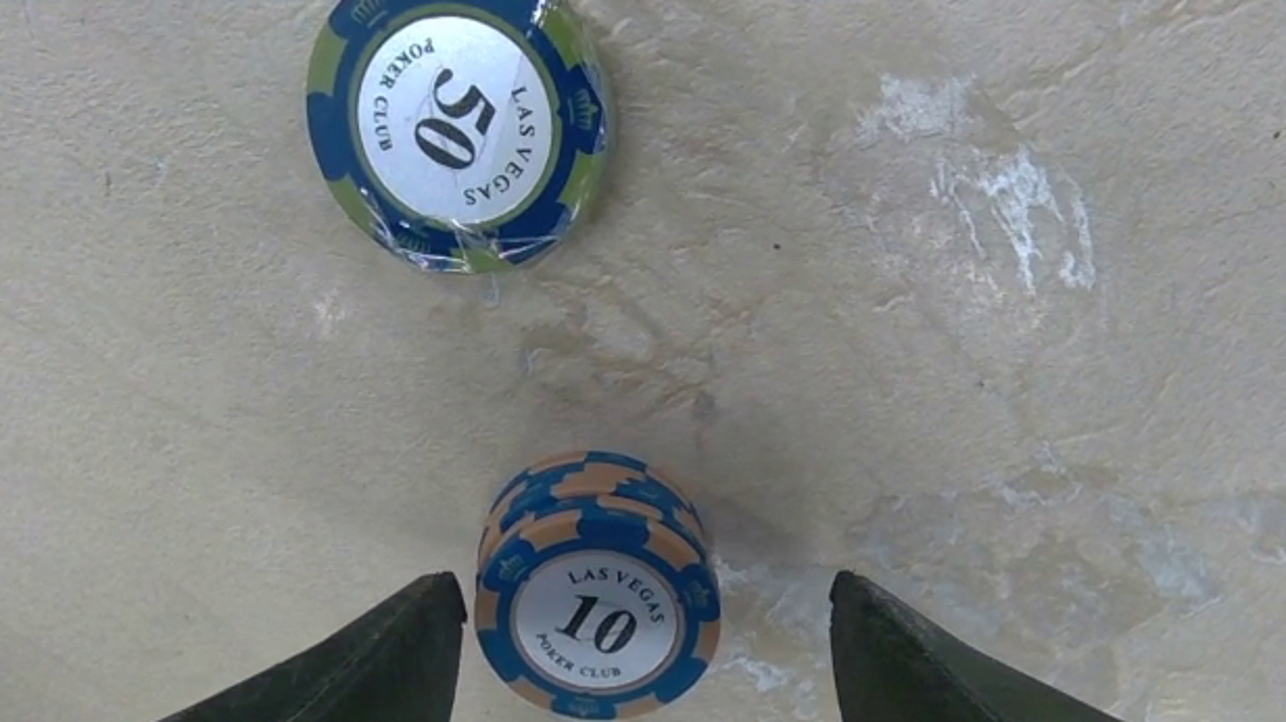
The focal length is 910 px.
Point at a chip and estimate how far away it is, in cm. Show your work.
Location: (460, 90)
Endpoints: (307, 122), (610, 122)
Size in the image = 610 − 307 = 303 px
Real size ≈ 4.0 cm
Distance = focal length × real size / size in the image = 910 × 4.0 / 303 = 12.0 cm
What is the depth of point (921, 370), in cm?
14.8
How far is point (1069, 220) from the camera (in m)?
0.137
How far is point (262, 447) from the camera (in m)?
0.155
